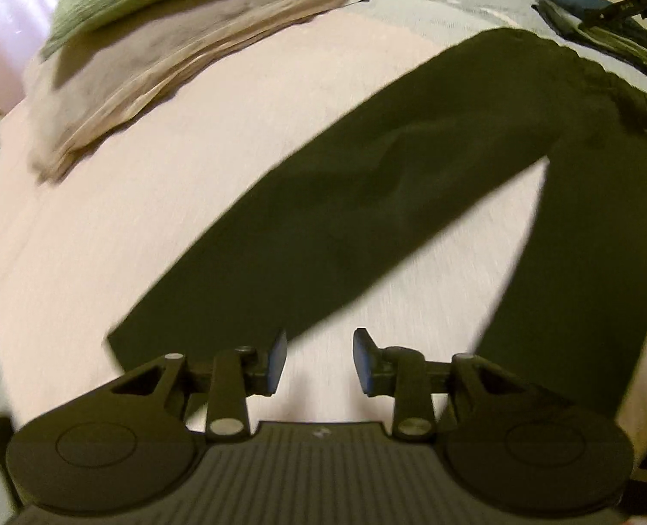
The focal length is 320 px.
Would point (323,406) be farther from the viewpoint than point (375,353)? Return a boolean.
true
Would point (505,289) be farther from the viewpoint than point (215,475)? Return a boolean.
true
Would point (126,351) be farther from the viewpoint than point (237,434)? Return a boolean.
true
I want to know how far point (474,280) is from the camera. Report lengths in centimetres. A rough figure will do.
24
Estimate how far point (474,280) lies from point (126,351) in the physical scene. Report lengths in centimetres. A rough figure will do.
31
